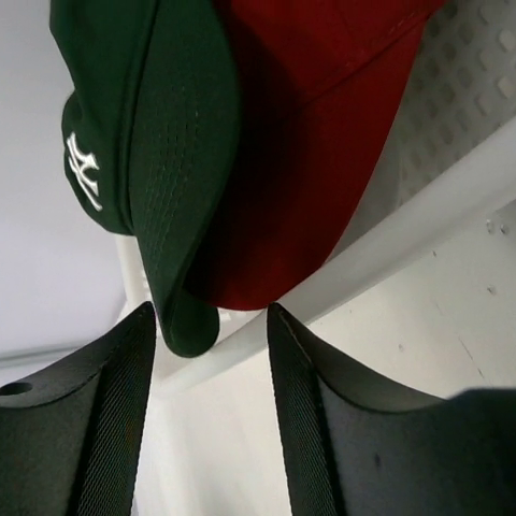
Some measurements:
<question>Would pulling the green cap near [159, 129] to the right bring it closer to the centre of the photo?</question>
<answer>yes</answer>
<question>If you stood behind the camera looking the way it points, which hand would be on the side of the green cap near [159, 129]: right or left?</question>
<answer>left</answer>
